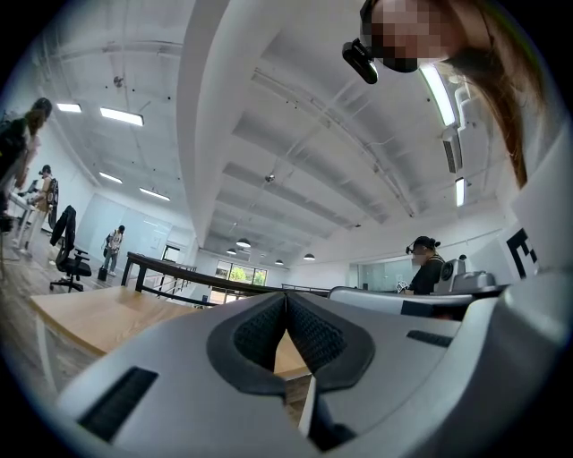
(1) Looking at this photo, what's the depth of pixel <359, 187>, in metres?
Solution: 3.772 m or so.
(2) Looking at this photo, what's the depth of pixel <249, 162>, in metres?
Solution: 3.559 m or so.
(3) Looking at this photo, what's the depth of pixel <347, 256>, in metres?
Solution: 6.135 m or so.
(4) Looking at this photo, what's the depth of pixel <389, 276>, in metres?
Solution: 5.918 m or so.
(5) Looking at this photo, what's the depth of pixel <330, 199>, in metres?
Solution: 4.676 m or so.
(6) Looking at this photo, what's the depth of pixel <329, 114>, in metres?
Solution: 1.885 m or so.
